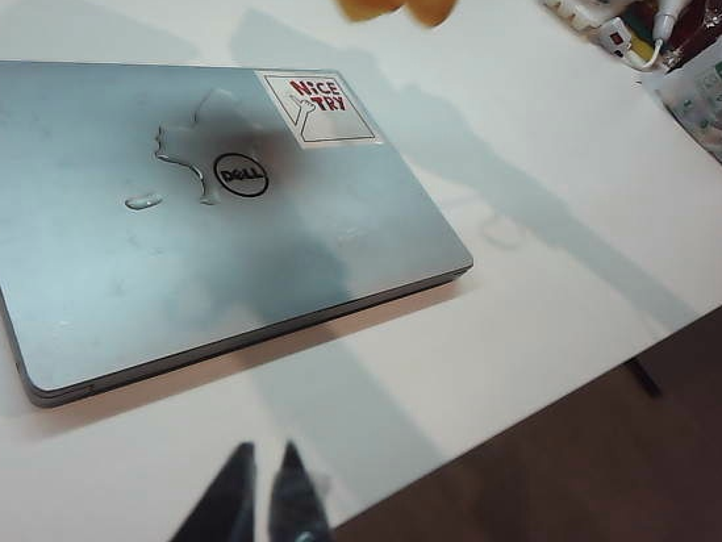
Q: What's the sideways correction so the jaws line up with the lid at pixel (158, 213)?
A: 9.6 cm left
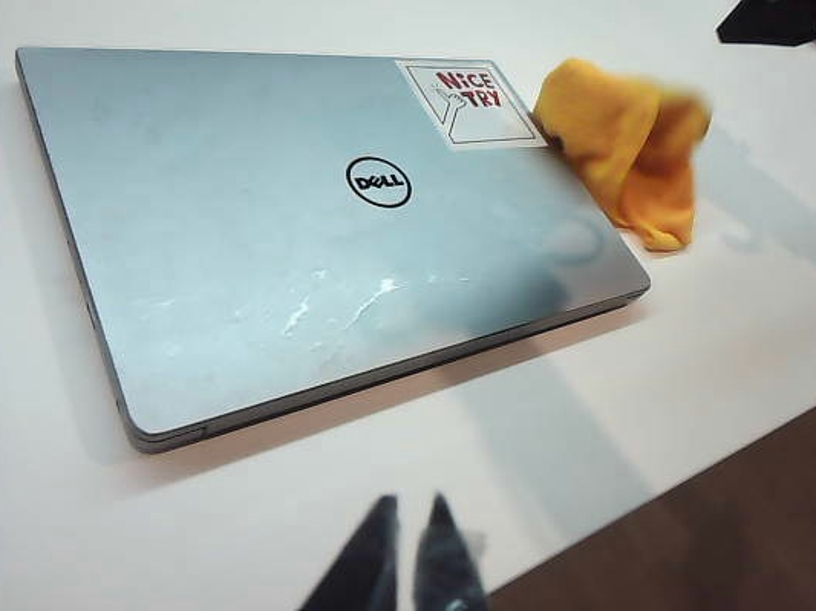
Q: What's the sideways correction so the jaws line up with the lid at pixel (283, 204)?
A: 9.9 cm left
